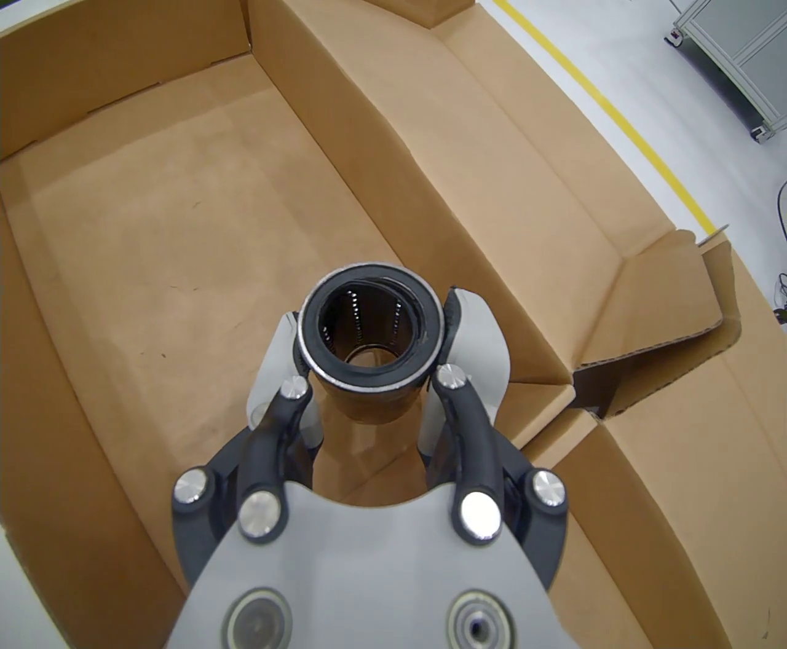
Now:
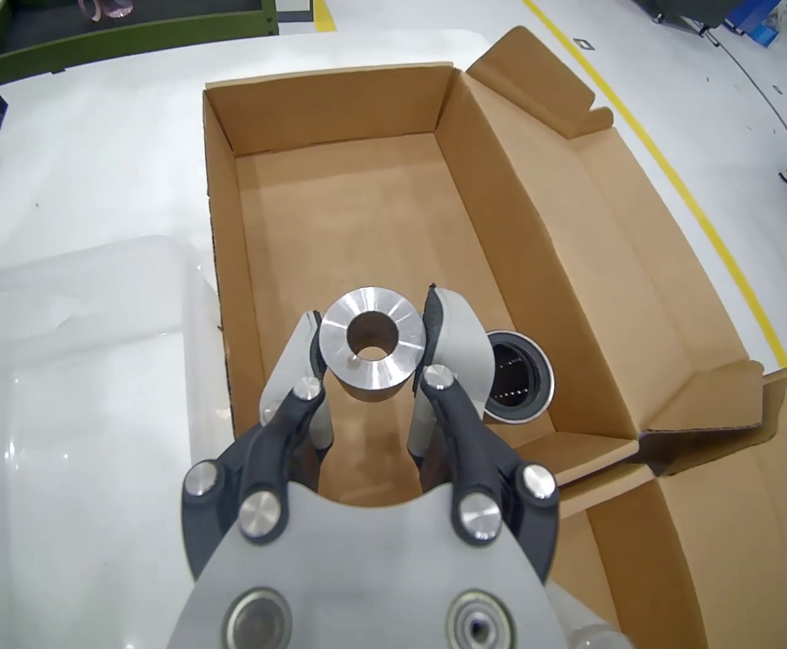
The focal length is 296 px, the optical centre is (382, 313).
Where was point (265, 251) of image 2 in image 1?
[54, 275]
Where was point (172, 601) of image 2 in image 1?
out of view
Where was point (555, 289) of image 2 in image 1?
[432, 213]
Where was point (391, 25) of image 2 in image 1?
out of view
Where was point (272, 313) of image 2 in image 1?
[84, 356]
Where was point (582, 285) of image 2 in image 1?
[462, 199]
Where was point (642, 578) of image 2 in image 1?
[615, 521]
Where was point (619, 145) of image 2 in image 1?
[488, 22]
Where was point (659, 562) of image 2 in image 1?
[629, 505]
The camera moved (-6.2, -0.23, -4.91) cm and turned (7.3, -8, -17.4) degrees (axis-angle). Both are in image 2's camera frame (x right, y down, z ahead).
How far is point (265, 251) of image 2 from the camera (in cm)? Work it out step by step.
Match in image 1: (54, 275)
Lens distortion: too large to triangulate
Estimated depth: about 24.5 cm
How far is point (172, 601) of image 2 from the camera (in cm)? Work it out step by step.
Match in image 1: out of view, so can't triangulate
Estimated depth: about 16.7 cm
